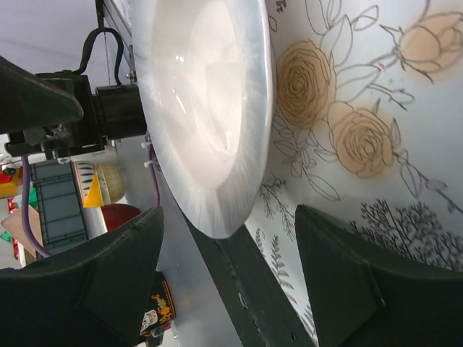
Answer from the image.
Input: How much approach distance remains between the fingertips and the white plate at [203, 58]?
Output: 10.5 cm
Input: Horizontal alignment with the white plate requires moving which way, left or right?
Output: Left
